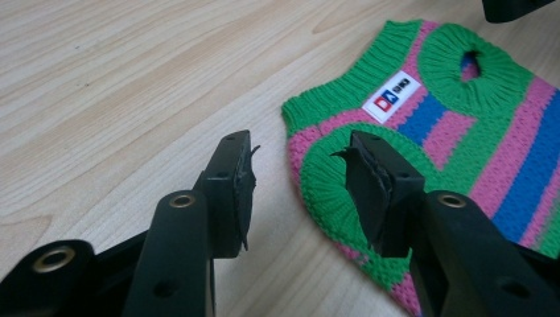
How wide is the white label, so I know how far to open the claw?
1.5 centimetres.

